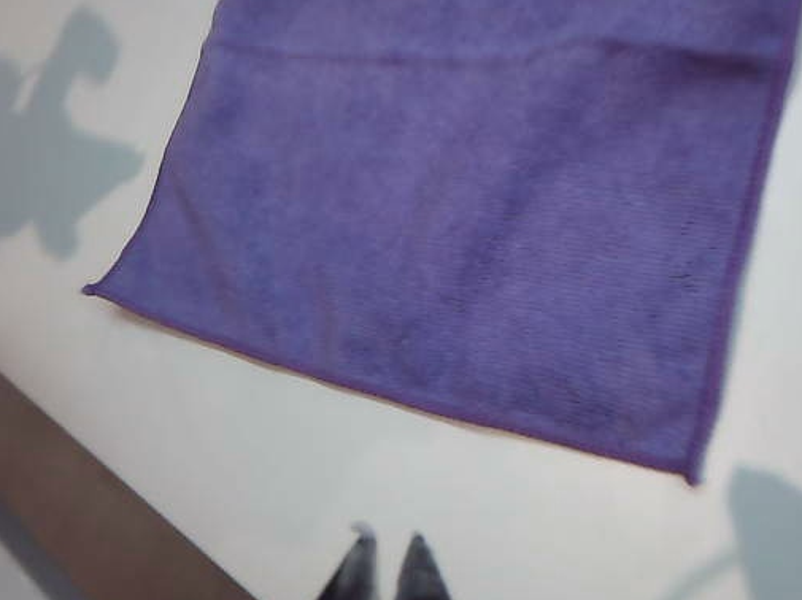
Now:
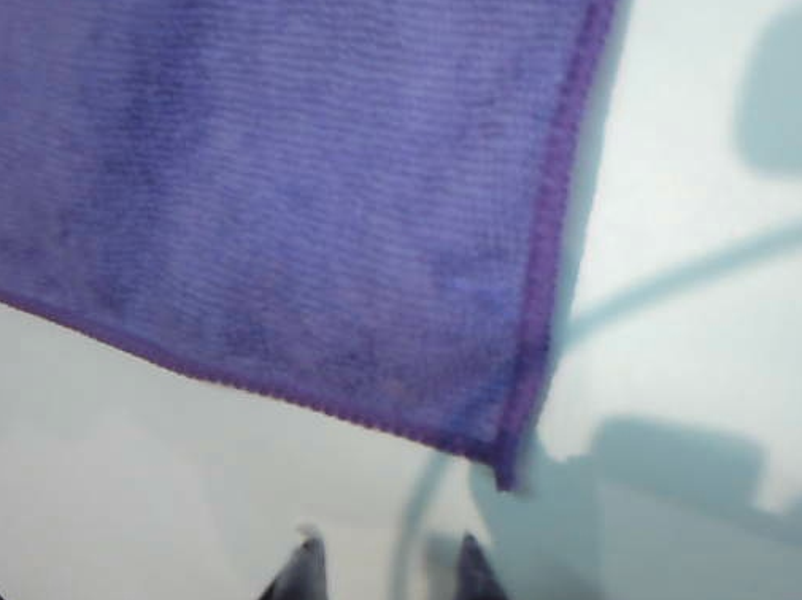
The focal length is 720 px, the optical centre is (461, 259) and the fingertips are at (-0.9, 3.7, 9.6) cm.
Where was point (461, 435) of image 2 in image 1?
[663, 457]
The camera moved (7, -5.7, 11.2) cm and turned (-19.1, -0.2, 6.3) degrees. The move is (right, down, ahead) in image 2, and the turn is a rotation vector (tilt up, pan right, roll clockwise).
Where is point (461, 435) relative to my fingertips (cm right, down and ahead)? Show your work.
Match in image 1: (663, 457)
Lens distortion: small
Corrected for the turn = (663, 457) rotated by (19.1, 0.2, -6.3) degrees = (667, 190)
Disparity in y = 190 - 435 = -245 px
Pixels from centre = 190 - 259 = -69 px
Depth = (focal length * move down - pixels from centre * move ahead) / disparity = (720 * (-5.7) - (-69) * 11.2) / (-245) = (-4104 - (-772.8)) / (-245) = -3331.2 / (-245) = 13.6 cm
Right of the camera = (x - centre x) * depth / focal length = (461 - 461) * 13.6 / 720 = 0.0 cm
Down from the camera = (y - centre y) * depth / focal length = (435 - 259) * 13.6 / 720 = 3.3 cm
From the fingertips = (right, down, depth) - fingertips = (0.0, 3.3, 13.6) - (-0.9, 3.7, 9.6) = (0.9, -0.4, 4.0) cm
Between the fingers? no
